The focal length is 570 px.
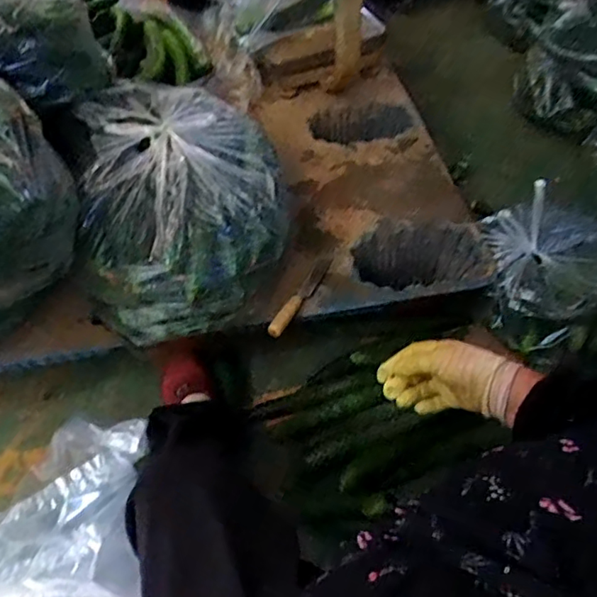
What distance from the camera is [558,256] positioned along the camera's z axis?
107.1cm

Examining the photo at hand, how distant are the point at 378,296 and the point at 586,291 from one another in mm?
380

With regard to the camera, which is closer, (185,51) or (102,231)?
(102,231)

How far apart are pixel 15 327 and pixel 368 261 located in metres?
0.61

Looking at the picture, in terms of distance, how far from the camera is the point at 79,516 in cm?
65.6

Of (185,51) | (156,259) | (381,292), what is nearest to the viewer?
(156,259)

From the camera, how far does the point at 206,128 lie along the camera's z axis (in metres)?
0.96

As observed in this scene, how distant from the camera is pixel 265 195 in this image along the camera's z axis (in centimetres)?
90.8

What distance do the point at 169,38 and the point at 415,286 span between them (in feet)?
2.91

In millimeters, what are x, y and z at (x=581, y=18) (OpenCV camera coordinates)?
(817, -811, 1637)

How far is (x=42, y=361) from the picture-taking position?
0.95 metres

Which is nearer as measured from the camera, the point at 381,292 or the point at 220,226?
the point at 220,226

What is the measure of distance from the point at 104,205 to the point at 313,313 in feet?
1.28

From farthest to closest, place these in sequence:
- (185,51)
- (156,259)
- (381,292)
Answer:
1. (185,51)
2. (381,292)
3. (156,259)

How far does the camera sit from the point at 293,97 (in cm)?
138.5

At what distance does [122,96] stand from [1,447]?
0.66 metres

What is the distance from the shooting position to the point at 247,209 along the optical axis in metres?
0.88

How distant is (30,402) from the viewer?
1055mm

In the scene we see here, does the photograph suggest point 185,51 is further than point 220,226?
Yes

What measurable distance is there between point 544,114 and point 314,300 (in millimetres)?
1008

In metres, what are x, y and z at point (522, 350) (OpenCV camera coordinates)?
(0.413, 0.096, 1.044)

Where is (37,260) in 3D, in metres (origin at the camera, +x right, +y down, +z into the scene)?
(-0.334, -0.049, 0.726)

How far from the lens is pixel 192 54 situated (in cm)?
142.0
